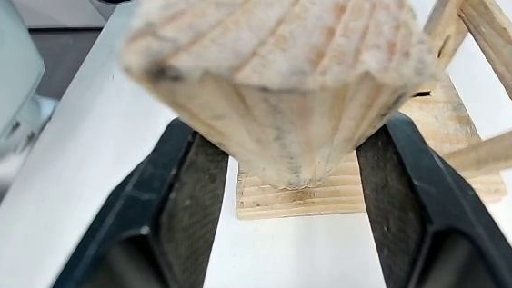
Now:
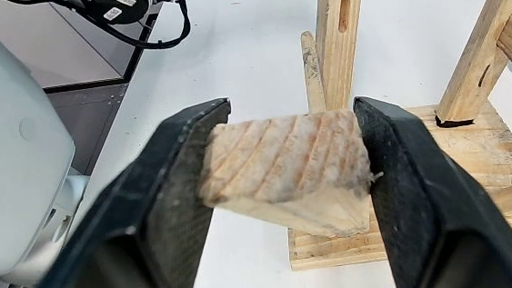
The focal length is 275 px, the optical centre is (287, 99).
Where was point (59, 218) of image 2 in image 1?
[24, 133]
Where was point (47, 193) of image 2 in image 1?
[12, 105]
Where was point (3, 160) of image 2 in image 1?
out of view
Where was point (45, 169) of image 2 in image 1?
[11, 81]
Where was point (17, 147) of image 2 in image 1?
out of view
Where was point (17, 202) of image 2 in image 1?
out of view
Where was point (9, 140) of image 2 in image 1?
out of view
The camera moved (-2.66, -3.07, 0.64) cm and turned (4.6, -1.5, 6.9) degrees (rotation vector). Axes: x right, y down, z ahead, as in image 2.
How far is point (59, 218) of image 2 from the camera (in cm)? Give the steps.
In image 1: (24, 133)
Lens distortion: small
With the camera's turn undone = (24, 133) rotated by (-4.6, 1.5, -6.9) degrees = (40, 185)
Disparity in y = 185 - 218 = -33 px
Pixels from centre = 185 - 99 = 86 px
Depth = (focal length * move down - pixels from centre * move ahead) / disparity = (275 * (-3.07) - 86 * 0.64) / (-33) = (-844.25 - 55.04) / (-33) = -899.29 / (-33) = 27.3 cm
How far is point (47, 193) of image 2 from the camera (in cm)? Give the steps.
In image 1: (12, 105)
Lens distortion: small
With the camera's turn undone = (12, 105) rotated by (-4.6, 1.5, -6.9) degrees = (27, 159)
Disparity in y = 159 - 193 = -34 px
Pixels from centre = 159 - 99 = 60 px
Depth = (focal length * move down - pixels from centre * move ahead) / disparity = (275 * (-3.07) - 60 * 0.64) / (-34) = (-844.25 - 38.4) / (-34) = -882.65 / (-34) = 26.0 cm
